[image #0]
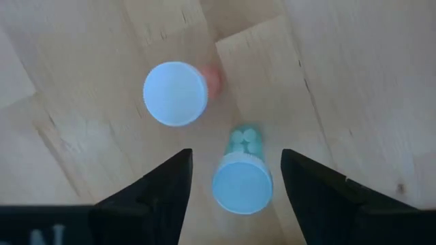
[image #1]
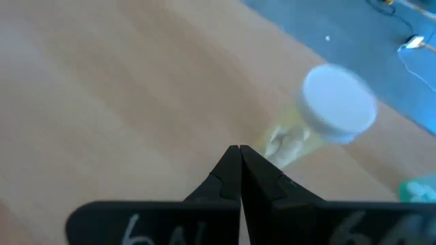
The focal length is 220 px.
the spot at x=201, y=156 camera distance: 12.1cm.
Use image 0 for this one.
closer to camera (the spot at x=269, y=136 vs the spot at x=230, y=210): The spot at x=230, y=210.
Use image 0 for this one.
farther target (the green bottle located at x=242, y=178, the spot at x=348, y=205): The green bottle located at x=242, y=178.
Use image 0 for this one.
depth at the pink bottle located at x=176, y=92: 8.7cm.
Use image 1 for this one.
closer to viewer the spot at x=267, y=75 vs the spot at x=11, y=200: The spot at x=11, y=200.
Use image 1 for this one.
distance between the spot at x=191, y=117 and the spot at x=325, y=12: 227.6cm.
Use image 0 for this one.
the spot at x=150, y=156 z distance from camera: 16.6cm.
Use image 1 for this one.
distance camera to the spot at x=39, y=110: 11.7cm.
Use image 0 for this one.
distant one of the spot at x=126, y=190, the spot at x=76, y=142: The spot at x=76, y=142.
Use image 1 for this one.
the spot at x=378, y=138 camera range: 14.8cm.
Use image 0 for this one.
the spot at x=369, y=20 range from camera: 12.3cm.
